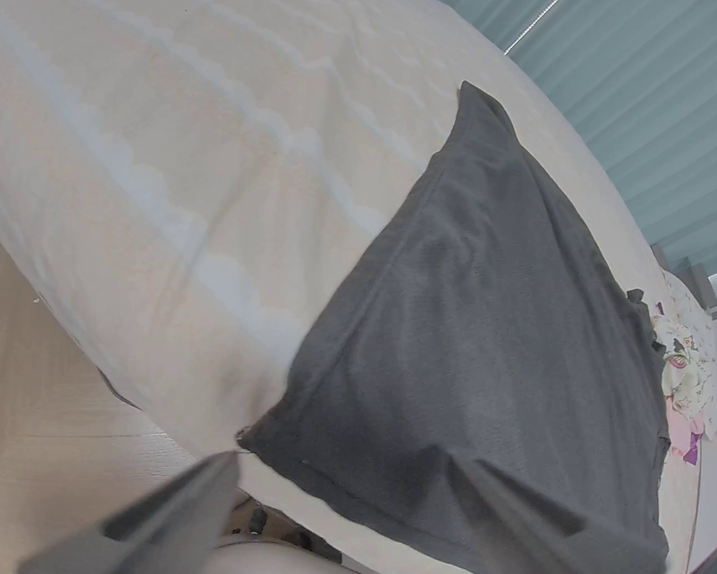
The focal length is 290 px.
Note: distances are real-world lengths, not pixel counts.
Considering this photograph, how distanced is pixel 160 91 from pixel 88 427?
499mm

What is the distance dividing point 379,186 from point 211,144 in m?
0.090

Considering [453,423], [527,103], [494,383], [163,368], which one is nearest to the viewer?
[163,368]

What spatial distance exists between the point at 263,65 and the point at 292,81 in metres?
0.024

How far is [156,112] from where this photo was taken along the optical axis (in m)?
0.109

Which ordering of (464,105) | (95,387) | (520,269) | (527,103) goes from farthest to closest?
(527,103), (95,387), (464,105), (520,269)

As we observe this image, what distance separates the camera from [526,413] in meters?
0.141

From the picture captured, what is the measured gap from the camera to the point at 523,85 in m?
0.648

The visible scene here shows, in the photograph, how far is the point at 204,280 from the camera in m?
0.096

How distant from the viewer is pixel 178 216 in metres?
0.099

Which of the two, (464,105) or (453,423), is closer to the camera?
(453,423)

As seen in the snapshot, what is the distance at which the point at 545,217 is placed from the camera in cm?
24.5

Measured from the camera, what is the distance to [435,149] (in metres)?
0.208

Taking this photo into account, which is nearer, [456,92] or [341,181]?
[341,181]

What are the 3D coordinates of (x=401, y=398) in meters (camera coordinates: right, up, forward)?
(0.017, -0.044, 0.108)

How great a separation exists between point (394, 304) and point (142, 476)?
503 millimetres

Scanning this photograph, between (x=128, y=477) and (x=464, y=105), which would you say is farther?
(x=128, y=477)

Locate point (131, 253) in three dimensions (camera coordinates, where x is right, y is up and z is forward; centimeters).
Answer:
(-8.4, 1.4, 8.9)

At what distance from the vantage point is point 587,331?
0.712ft

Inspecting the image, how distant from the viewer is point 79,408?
312 millimetres

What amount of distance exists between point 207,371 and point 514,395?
0.495ft

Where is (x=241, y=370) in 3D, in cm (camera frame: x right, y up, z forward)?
(-4.1, -2.9, 9.4)

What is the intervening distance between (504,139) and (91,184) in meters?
0.313
